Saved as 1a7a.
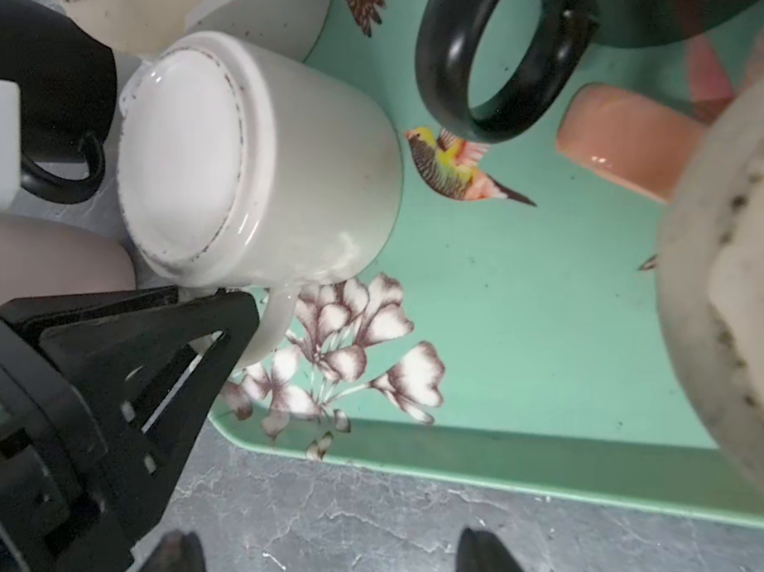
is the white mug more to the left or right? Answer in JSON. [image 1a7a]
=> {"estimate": "left"}
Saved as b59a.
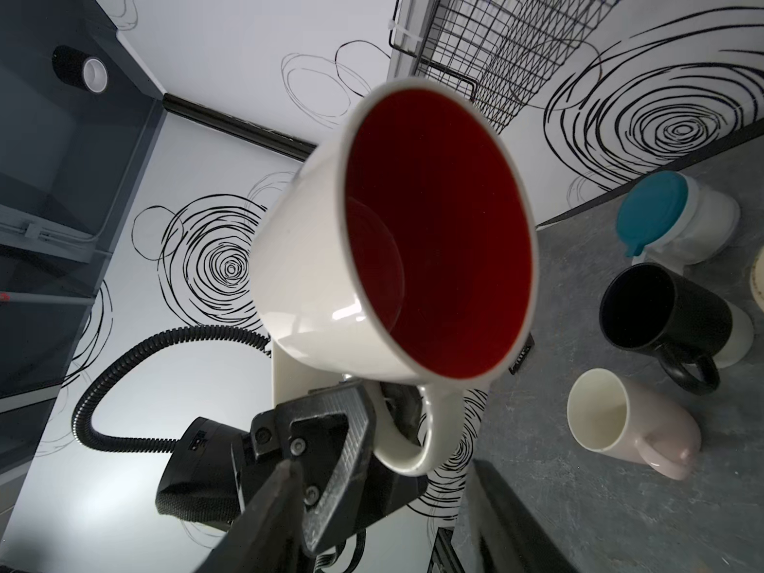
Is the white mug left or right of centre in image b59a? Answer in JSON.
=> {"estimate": "right"}
